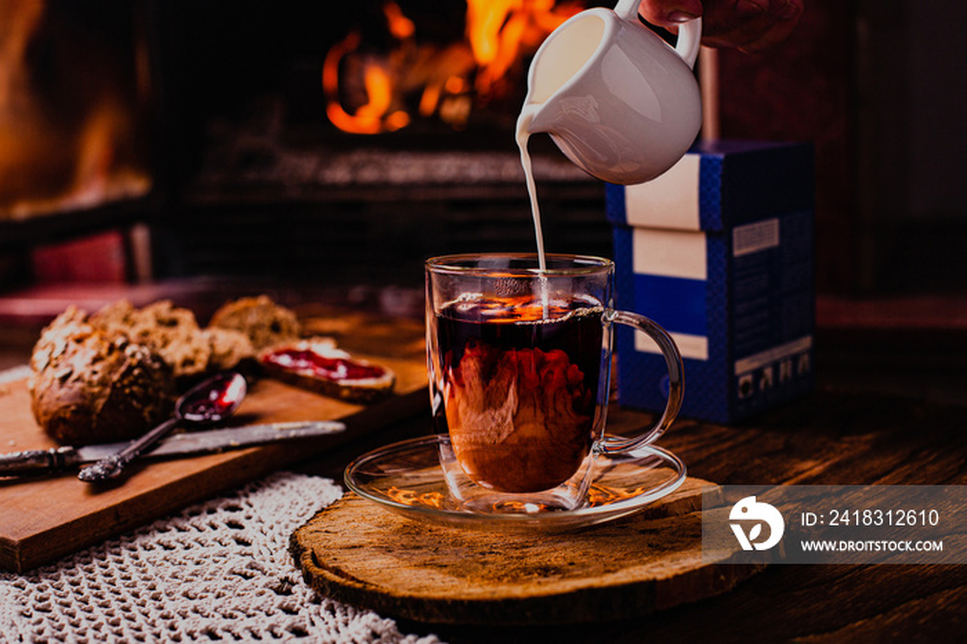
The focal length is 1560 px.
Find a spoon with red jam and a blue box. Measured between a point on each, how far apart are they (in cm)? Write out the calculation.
Spoon with red jam: at (185, 411), depth ≈ 78.4 cm
Blue box: at (720, 279), depth ≈ 79.2 cm
Difference across the image ≈ 27.8 cm
Depth difference = 79.2 - 78.4 = 0.8 cm
Total distance = √(difference across the image² + depth difference²) = √(27.8² + 0.8²) = 27.8 cm
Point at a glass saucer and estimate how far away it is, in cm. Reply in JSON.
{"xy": [437, 505], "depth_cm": 66.7}
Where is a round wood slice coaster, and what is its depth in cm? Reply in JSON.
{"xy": [514, 565], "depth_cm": 61.3}
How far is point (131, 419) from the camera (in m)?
0.758
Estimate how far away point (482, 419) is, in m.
0.668
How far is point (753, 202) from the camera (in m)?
0.805
